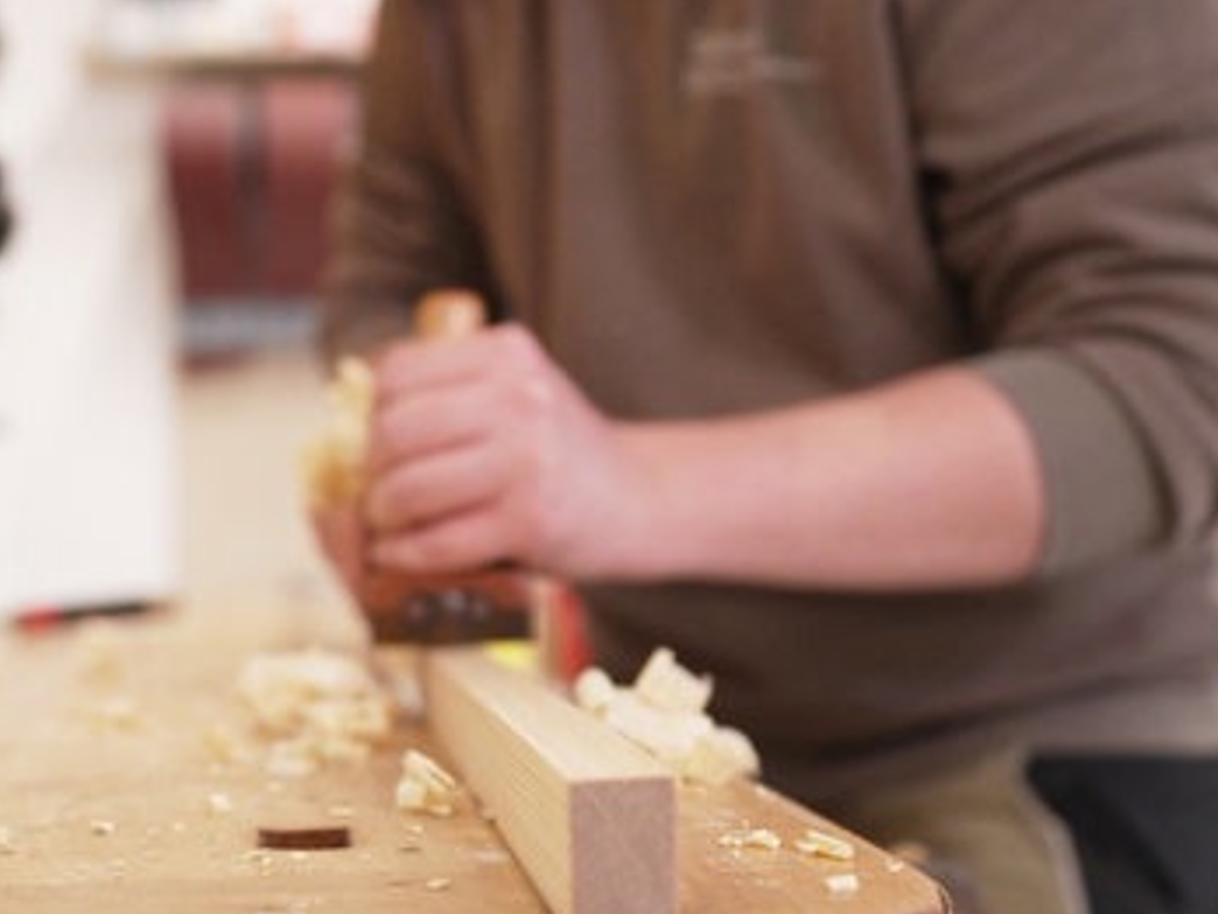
closer to viewer the embroidered logo on sweatshirt seen at (736, 64) vs the wooden board seen at (572, 821): The wooden board.
range to point (1135, 838): 1.23 meters.
direct distance the wooden board seen at (572, 821)–the embroidered logo on sweatshirt seen at (736, 64): 0.72 meters.
point (1216, 344) distance from lens: 1.14 meters.
point (883, 810) depth value: 1.29 meters.
point (1048, 26) range from camera: 1.20 meters.
distance point (1216, 344) to point (1048, 26): 0.21 meters.
